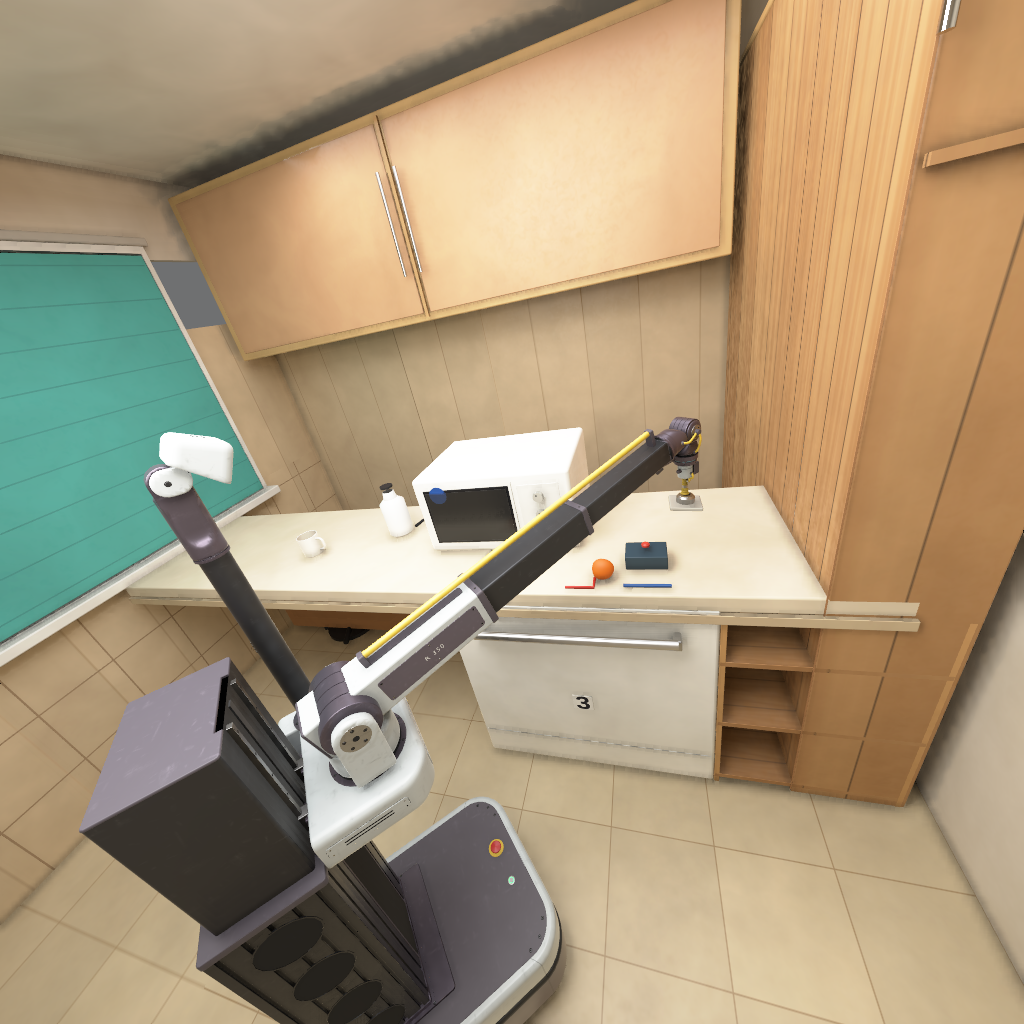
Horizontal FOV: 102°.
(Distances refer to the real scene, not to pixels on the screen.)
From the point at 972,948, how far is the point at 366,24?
3.381 m

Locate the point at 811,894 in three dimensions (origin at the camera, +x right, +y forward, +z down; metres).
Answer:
(0.906, 1.250, 1.157)

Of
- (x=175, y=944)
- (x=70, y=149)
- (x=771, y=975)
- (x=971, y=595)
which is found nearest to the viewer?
(x=971, y=595)

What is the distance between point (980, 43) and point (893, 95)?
0.125 metres

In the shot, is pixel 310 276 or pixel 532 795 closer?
pixel 532 795

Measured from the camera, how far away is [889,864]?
50.16 inches

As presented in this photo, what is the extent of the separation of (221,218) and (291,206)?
1.498 ft

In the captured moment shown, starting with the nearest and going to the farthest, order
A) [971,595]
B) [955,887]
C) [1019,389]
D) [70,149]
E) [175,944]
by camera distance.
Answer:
[1019,389], [971,595], [955,887], [175,944], [70,149]

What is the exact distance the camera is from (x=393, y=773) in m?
0.805

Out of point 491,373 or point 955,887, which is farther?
point 491,373

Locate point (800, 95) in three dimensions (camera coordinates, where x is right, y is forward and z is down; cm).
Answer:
(76.6, 109.8, -110.6)

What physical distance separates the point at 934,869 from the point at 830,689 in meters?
0.643

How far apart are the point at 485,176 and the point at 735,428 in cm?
166.7

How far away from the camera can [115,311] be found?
2033 mm

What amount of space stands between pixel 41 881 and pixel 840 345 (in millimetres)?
3429

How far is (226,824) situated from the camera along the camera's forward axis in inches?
24.94

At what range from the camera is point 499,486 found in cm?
145.8

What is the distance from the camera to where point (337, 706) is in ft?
2.427

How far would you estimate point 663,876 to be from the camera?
4.445ft

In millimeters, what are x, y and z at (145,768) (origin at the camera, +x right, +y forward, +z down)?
(-533, 601, 373)

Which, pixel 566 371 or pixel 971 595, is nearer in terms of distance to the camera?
pixel 971 595

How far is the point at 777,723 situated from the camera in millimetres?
1365

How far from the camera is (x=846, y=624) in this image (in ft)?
3.581
